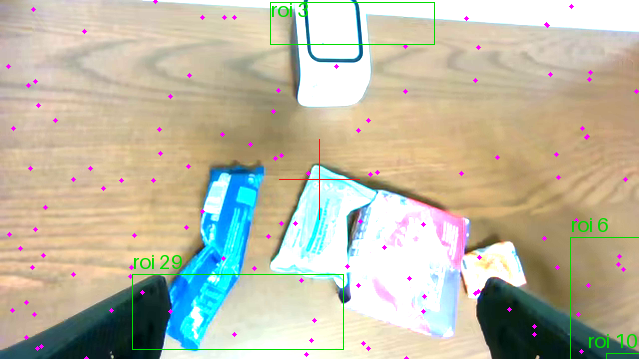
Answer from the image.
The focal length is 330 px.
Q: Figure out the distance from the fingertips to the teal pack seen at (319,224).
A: 9.9 inches
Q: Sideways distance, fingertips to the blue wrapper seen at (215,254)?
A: 4.0 inches to the left
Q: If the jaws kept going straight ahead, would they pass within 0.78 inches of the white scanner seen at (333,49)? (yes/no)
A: No
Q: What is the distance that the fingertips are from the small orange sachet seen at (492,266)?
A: 14.1 inches
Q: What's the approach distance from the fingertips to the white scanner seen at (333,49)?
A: 13.5 inches
